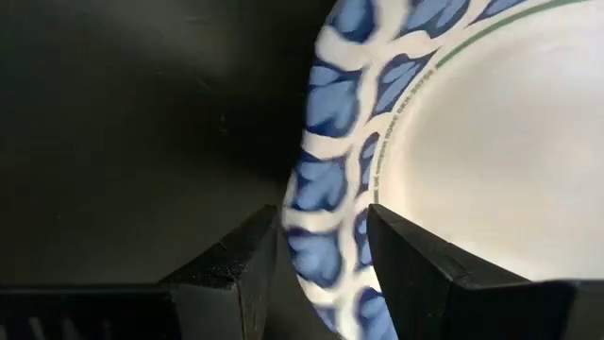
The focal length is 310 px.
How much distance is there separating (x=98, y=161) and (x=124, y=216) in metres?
0.025

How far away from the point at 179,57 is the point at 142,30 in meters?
0.015

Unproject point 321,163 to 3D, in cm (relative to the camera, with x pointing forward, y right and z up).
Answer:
(10.1, 0.7, 0.2)

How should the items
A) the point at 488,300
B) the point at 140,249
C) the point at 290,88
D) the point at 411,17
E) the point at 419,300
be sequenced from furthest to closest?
the point at 140,249, the point at 290,88, the point at 411,17, the point at 419,300, the point at 488,300

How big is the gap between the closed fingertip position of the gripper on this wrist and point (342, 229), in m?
0.008

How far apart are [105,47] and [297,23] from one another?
0.222 feet

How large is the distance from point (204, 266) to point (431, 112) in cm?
10.1

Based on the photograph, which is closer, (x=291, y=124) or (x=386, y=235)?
(x=386, y=235)

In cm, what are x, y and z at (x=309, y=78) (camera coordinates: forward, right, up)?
(11.2, 0.3, 3.3)

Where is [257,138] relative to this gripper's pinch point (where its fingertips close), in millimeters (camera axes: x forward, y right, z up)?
(9, -28, 30)

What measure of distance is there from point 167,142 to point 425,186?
0.352 feet

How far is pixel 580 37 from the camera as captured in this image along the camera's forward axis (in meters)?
0.111

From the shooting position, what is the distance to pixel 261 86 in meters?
0.112

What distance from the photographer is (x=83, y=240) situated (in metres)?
0.131

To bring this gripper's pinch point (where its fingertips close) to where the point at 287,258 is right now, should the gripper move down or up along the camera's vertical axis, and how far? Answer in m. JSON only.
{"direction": "down", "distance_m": 0.022}

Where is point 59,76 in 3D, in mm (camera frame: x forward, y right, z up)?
(108, -86, 33)

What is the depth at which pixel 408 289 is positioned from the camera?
75 millimetres

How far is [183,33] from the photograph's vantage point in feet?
0.345

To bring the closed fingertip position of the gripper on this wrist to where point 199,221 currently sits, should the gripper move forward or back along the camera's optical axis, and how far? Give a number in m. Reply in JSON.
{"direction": "forward", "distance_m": 0.021}

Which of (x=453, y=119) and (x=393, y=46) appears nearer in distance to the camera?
(x=393, y=46)

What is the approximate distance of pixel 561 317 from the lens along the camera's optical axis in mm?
36

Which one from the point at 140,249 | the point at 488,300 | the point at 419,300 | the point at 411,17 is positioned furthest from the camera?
the point at 140,249

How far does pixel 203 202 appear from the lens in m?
0.127

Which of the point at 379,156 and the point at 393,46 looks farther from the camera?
the point at 379,156

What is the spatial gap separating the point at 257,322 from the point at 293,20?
9.4 centimetres

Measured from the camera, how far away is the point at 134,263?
0.447ft

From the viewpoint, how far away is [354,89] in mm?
97
